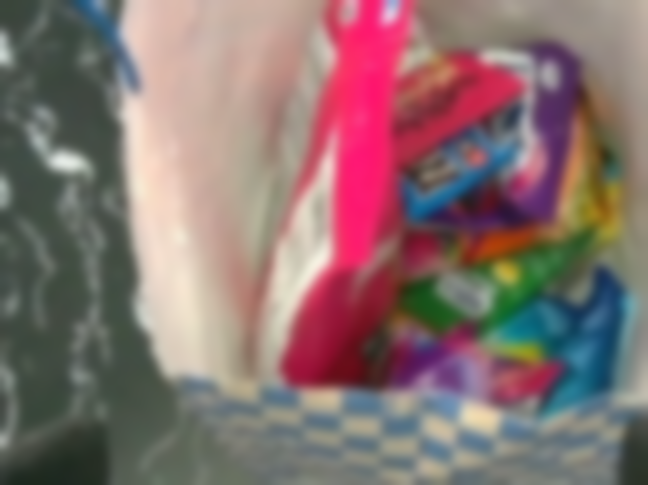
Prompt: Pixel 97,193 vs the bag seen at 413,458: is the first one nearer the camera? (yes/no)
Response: no

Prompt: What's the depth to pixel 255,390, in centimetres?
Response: I'd estimate 25.0 cm.

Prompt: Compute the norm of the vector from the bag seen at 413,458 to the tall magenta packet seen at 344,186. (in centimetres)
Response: That's roughly 9.0 cm.

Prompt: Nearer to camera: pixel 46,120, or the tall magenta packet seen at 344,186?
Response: It's the tall magenta packet seen at 344,186.

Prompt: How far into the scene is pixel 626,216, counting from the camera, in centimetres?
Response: About 47.1 cm.

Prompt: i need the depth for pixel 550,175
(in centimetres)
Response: The camera is 45.7 cm from pixel 550,175.

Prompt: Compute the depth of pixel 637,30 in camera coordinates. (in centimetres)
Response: Estimated at 42.3 cm.

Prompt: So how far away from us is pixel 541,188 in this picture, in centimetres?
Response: Its depth is about 45.2 cm.

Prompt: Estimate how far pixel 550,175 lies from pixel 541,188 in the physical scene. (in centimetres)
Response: Roughly 1.0 cm.

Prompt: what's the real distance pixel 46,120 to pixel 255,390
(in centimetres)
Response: The distance is about 43.1 cm.

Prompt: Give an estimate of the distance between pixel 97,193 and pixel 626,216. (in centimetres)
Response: Straight line: 33.3 cm.

